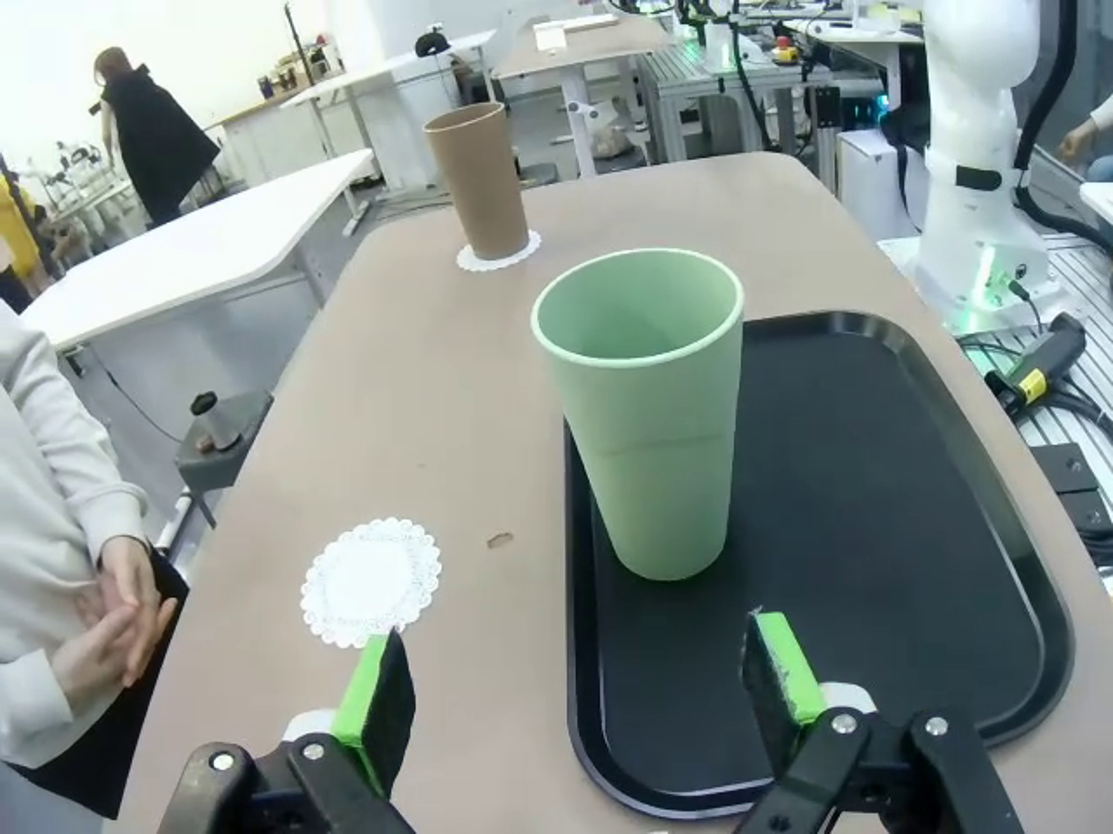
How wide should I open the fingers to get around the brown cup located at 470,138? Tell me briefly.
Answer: roughly 7.0 centimetres
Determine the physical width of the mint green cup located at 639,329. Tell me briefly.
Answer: Looks like 7.3 centimetres.
